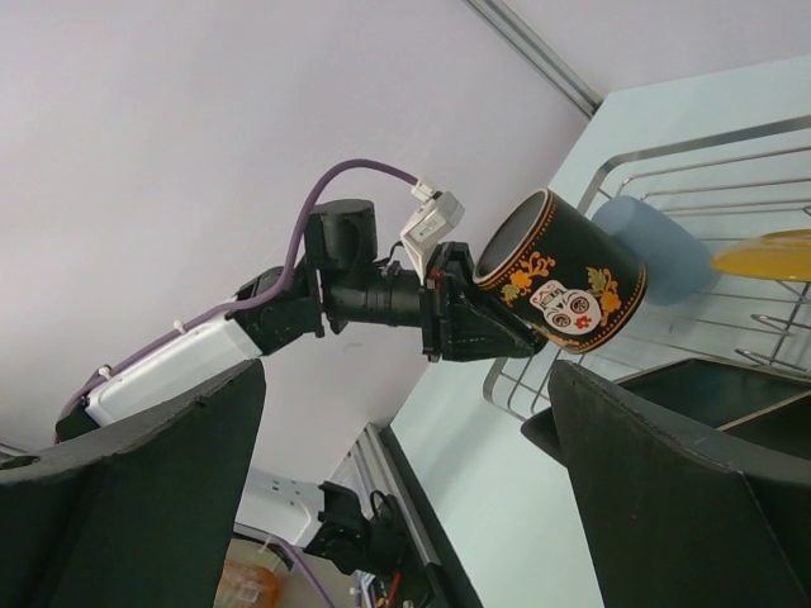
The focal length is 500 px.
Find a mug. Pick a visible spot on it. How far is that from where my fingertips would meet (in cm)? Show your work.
Where the fingertips would meet: pixel (395, 367), depth ≈ 14.9 cm
Mug: pixel (567, 279), depth ≈ 39.5 cm
Ahead = object depth - fingertip depth = 39.5 - 14.9 = 24.6 cm
Right of the fingertips ≈ 13.4 cm
Down from the fingertips ≈ -4.2 cm
Straight-line distance = √(ahead² + right² + down²) = √(24.6² + 13.4² + (-4.2)²) = 28.3 cm
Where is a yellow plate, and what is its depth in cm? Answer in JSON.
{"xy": [778, 256], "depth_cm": 30.7}
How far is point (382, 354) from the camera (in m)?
0.969
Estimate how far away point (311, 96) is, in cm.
79.8
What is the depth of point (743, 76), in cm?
61.1
